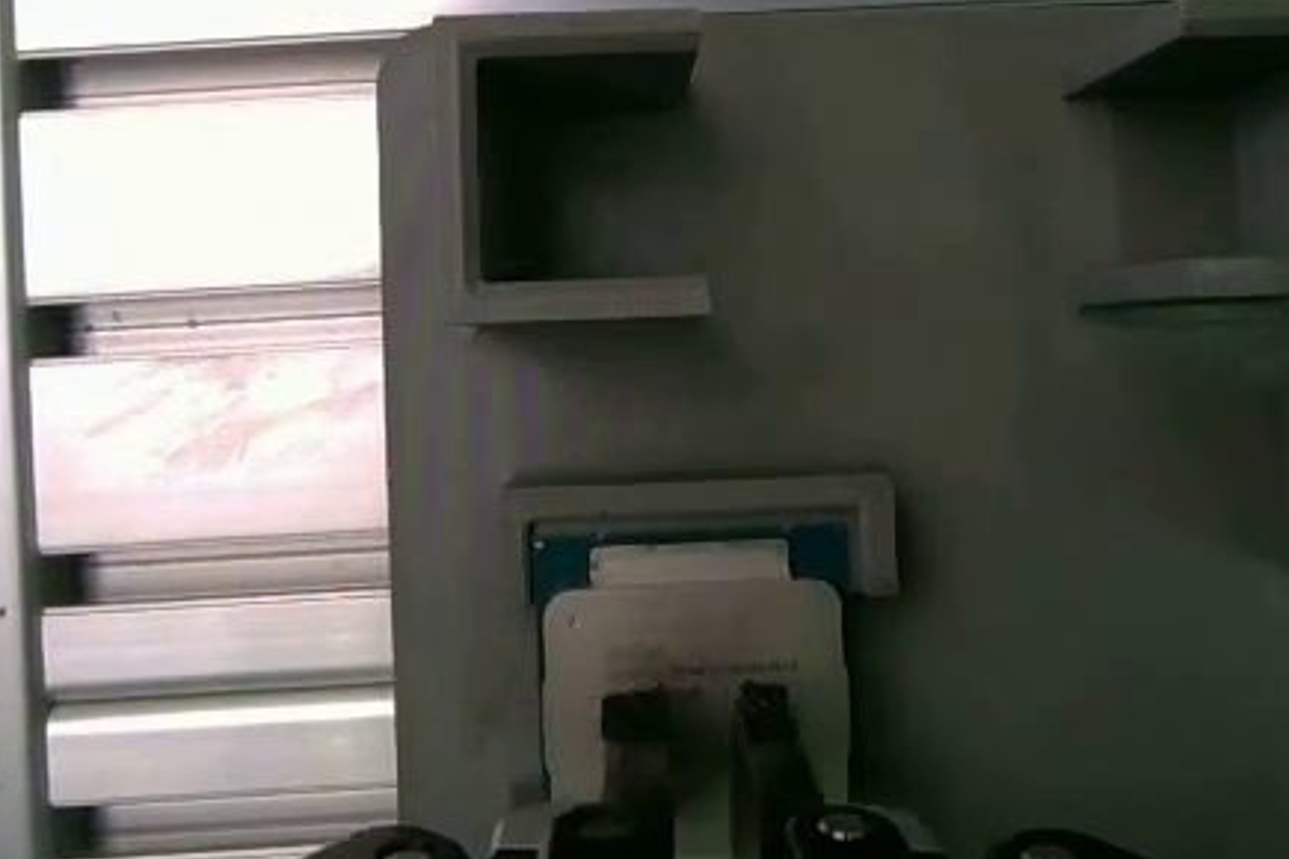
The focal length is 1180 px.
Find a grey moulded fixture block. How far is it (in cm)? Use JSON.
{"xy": [1275, 137], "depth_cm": 17.2}
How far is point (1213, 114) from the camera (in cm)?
18.4
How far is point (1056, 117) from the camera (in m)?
0.185
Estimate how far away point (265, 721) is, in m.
0.186
